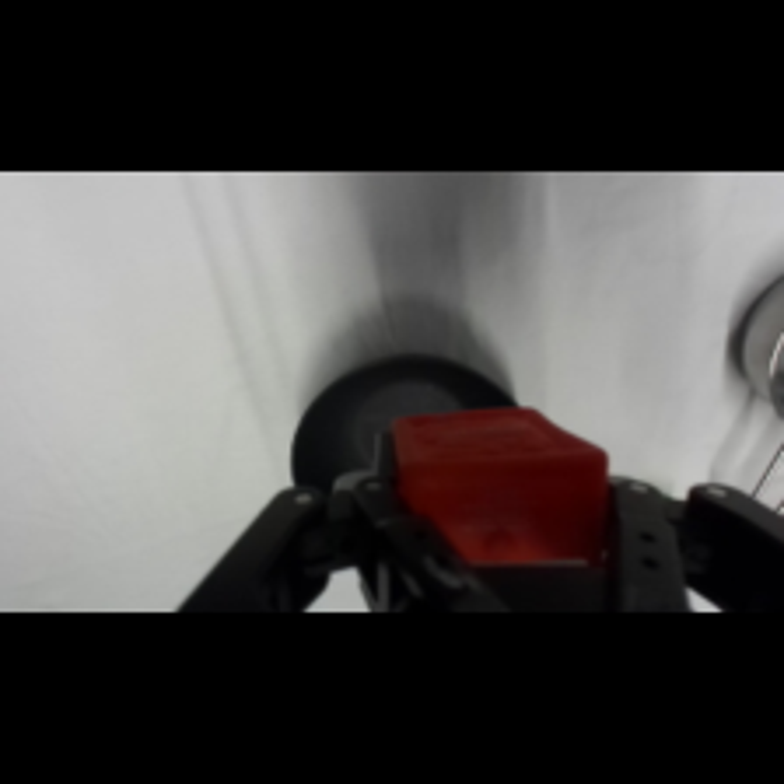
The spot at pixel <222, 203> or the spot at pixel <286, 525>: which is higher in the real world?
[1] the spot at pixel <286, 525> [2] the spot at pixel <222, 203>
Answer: [1] the spot at pixel <286, 525>
